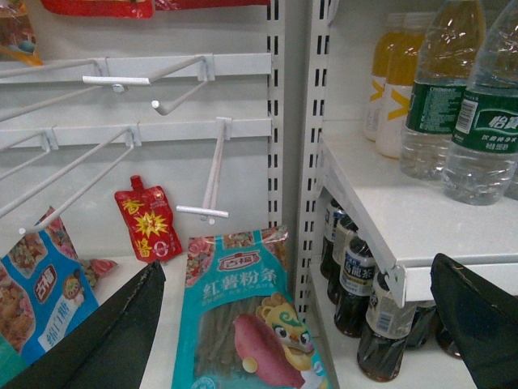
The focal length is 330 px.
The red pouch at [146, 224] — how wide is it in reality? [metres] 0.088 metres
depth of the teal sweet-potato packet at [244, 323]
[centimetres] 44.6 centimetres
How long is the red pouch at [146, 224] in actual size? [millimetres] 175 millimetres
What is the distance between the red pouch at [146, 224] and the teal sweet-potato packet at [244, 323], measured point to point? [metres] 0.281 metres
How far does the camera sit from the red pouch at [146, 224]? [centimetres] 60.4 centimetres
